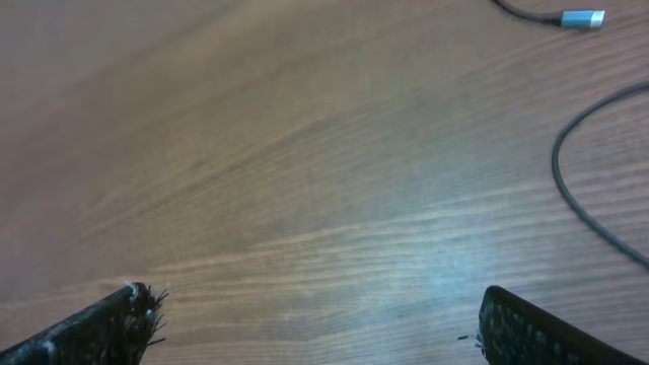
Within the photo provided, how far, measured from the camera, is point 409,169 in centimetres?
29.6

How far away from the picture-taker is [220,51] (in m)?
0.47

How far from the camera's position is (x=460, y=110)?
0.30m

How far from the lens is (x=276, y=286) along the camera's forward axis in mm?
308

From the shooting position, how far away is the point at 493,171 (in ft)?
0.87

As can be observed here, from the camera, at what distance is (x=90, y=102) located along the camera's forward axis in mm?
566

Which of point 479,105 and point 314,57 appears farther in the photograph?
point 314,57

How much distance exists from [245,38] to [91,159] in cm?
30.4

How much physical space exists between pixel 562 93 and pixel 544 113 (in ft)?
0.07

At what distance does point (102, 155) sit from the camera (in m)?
0.50

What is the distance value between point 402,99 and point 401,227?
0.418 feet

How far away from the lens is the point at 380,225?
0.29 metres

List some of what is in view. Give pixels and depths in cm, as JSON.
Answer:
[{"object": "silver plug", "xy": [583, 16], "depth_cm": 27.1}]

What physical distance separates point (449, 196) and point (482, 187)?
0.03 meters

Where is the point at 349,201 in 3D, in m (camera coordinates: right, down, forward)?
(0.026, 0.019, 0.308)

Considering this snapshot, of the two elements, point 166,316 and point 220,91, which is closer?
point 166,316

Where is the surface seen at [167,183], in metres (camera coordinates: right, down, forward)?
(-0.196, 0.003, 0.417)

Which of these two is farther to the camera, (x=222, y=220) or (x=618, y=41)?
(x=222, y=220)
